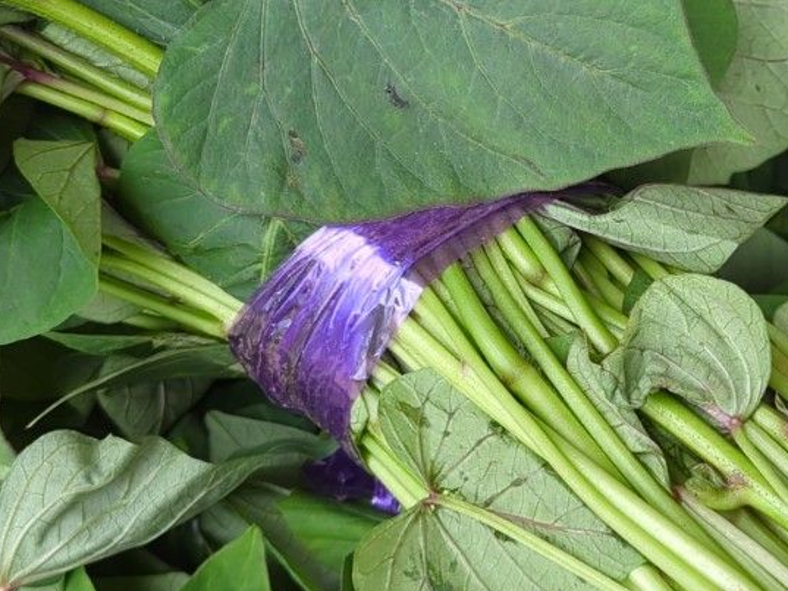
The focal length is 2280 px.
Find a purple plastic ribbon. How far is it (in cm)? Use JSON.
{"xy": [355, 302], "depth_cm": 41.9}
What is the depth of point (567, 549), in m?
0.409
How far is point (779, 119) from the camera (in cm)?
44.2
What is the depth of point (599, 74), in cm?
37.7
